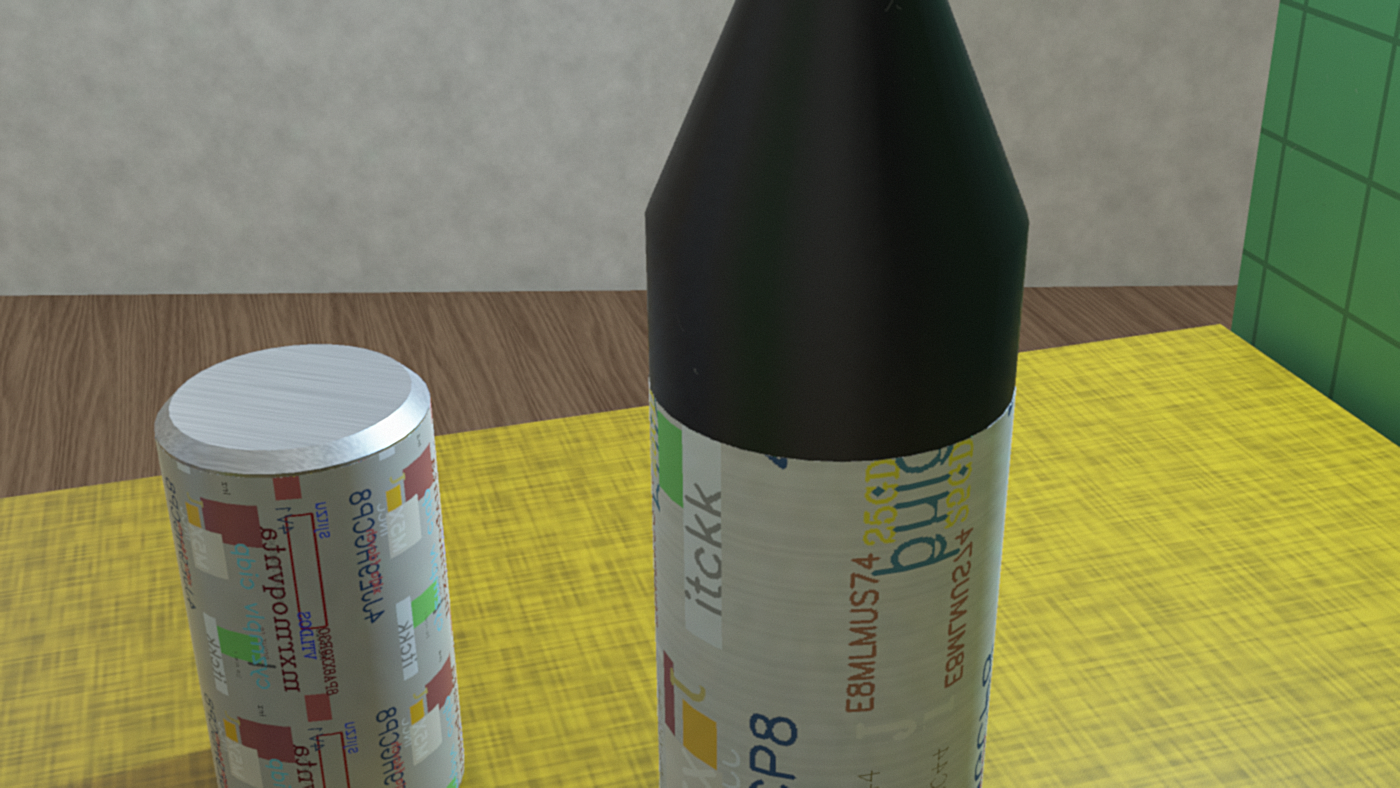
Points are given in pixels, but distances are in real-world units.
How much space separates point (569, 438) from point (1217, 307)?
2258 millimetres

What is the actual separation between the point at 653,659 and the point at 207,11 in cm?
231.5

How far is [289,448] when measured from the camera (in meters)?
0.37

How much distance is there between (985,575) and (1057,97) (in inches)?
94.98

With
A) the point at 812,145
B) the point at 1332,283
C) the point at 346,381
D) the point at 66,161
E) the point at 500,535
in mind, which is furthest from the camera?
the point at 66,161

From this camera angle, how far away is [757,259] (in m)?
0.29

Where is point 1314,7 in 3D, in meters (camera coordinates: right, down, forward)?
(0.249, -0.156, 0.657)

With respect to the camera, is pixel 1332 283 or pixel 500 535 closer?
pixel 500 535

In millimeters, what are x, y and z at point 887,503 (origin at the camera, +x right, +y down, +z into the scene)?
(36, 21, 310)

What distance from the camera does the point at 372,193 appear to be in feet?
8.89

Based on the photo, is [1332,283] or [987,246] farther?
[1332,283]

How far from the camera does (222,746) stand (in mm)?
416

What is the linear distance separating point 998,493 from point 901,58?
94 mm

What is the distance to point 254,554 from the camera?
37.9 cm

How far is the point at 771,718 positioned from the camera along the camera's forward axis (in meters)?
0.34

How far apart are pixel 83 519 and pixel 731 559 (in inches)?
13.63

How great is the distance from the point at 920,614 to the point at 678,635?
5.3cm

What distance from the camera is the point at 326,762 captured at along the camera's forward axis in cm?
40.6

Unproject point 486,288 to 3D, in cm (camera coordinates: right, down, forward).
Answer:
(-36.7, -18.1, 278.6)

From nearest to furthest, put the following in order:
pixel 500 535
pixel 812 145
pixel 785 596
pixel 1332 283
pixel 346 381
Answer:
pixel 812 145
pixel 785 596
pixel 346 381
pixel 500 535
pixel 1332 283

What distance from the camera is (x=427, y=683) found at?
1.365 ft

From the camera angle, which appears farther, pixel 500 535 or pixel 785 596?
pixel 500 535

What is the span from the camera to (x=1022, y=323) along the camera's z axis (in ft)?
8.68
